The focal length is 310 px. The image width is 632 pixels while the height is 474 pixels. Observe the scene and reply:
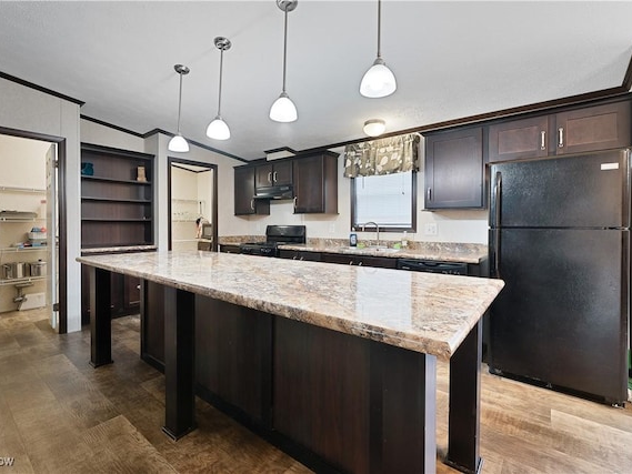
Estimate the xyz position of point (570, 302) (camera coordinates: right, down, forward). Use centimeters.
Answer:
(173, 45, 216)

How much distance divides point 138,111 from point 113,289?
2203mm

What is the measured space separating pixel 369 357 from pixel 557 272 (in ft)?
5.72

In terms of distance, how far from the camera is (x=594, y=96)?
8.24 ft

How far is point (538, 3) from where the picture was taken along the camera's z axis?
1.70 meters

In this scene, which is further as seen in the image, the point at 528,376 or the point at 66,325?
the point at 66,325

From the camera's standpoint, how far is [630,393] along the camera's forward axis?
209cm

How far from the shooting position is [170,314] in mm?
1651

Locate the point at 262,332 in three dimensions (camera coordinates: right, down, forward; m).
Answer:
(-0.29, 0.51, 1.65)

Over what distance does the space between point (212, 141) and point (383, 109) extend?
2610mm

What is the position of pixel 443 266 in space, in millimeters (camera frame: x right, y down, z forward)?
(1133, 267, 2795)

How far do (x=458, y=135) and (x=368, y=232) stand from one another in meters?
1.52

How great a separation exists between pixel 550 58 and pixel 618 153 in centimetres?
77

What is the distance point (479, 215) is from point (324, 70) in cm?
208

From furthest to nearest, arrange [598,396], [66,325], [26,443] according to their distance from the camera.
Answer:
[66,325], [598,396], [26,443]

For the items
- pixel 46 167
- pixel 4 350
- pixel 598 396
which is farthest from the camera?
pixel 46 167

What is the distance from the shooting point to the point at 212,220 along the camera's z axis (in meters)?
4.97

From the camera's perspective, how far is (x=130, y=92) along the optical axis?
10.3 ft

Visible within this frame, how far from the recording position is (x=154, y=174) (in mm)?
4313

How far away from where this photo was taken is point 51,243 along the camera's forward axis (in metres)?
3.34

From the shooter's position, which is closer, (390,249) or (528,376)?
(528,376)

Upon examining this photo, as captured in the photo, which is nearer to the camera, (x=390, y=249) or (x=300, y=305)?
(x=300, y=305)

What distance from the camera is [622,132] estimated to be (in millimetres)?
2384
